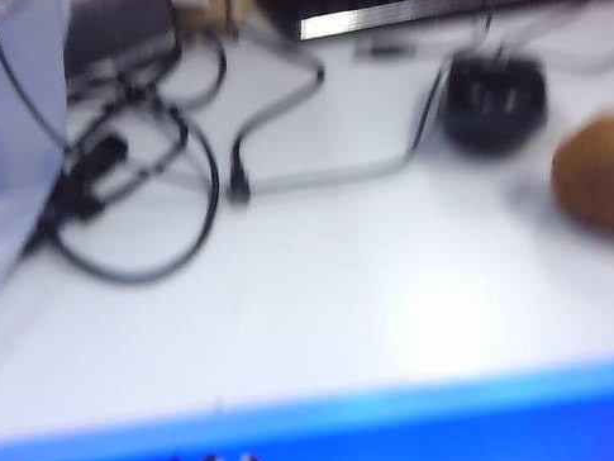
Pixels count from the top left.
Need depth of point column 500, row 331 from the camera. [inches] -> 9.5 in from the camera.
need distance point column 500, row 331 to point column 198, row 419
[inches] -> Best guess: 5.0 in.
Camera distance of point column 198, row 419? [inches] -> It's 8.3 in away.
I'm trying to figure out if point column 504, row 20 or point column 44, row 172 is closer to the camera. Which? -> That would be point column 44, row 172.
Estimate depth: point column 572, row 43. [inches] -> It's 17.3 in away.
Range to point column 6, row 14? [inches] -> About 15.3 in.
